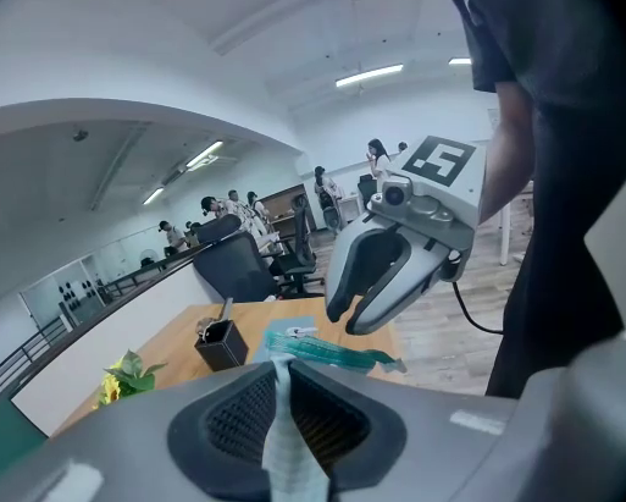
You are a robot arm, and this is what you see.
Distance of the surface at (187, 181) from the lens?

approx. 469.1 centimetres

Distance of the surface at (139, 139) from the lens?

approx. 225.1 centimetres

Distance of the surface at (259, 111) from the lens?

approx. 247.2 centimetres

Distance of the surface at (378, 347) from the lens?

approx. 39.0 centimetres

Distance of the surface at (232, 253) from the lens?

approx. 120.0 centimetres

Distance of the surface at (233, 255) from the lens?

approx. 119.9 centimetres

